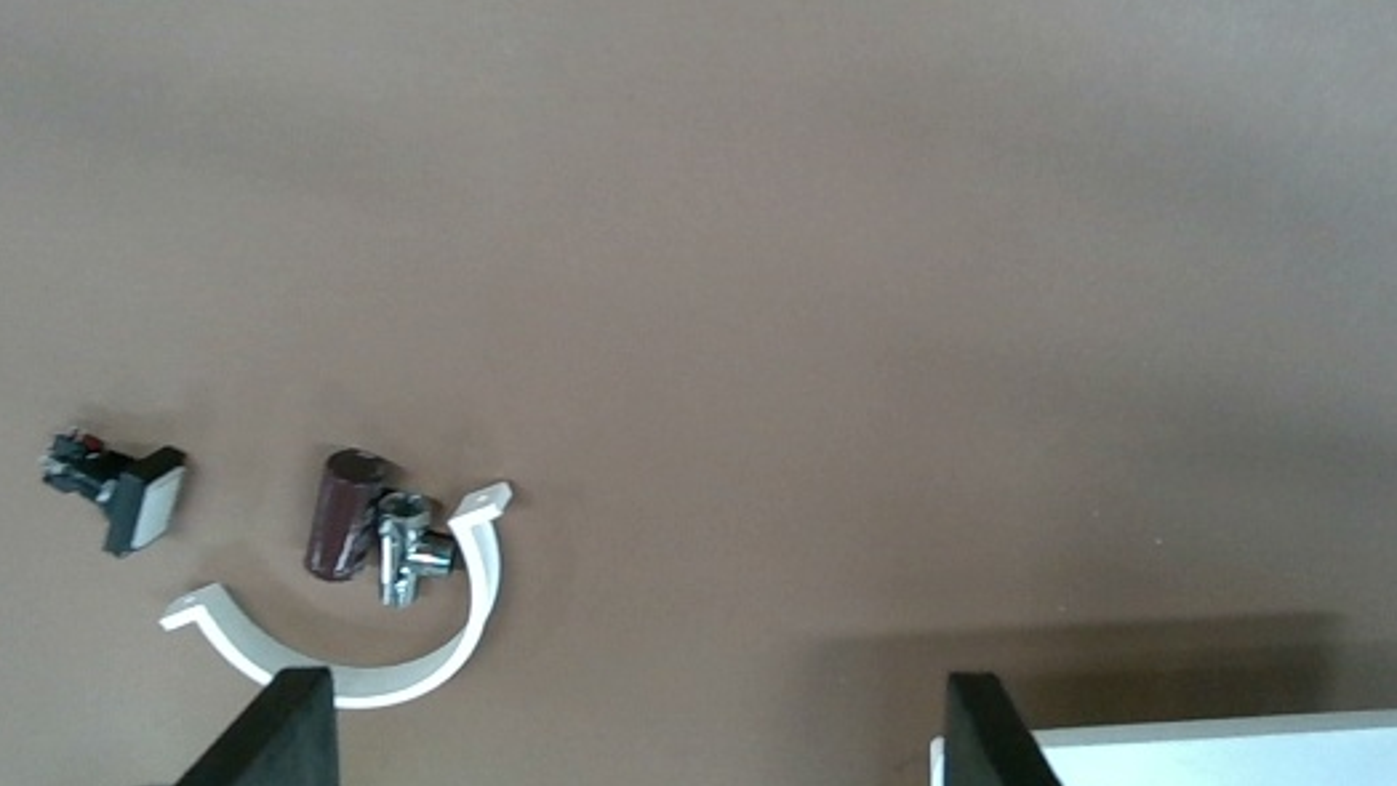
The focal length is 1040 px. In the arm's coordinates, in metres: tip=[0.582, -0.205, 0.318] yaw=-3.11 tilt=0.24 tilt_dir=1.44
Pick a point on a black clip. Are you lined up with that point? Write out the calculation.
Black clip: pixel (123, 488)
Spot straight below the gripper: (707, 248)
Error right in the picture ≈ -0.283 m
Error up in the picture ≈ -0.111 m
Picture right, in the arm's axes = (cos(yaw), sin(yaw)) = (cos(-3.11), sin(-3.11)) = (-1.000, -0.032)
Picture up, in the arm's axes = (-sin(yaw), cos(yaw)) = (0.032, -1.000)
Move = error right × picture right + error up × picture up = -0.283 × (-1.000, -0.032) + (-0.111) × (0.032, -1.000) = (0.279, 0.120) m
Goal = tip + move = (0.582, -0.205) + (0.279, 0.120) = (0.861, -0.085) m
Length of the move = √(0.279² + 0.120²) = 0.304 m
Lined up (within 0.02 m)? 0.304 ≥ 0.02, so no
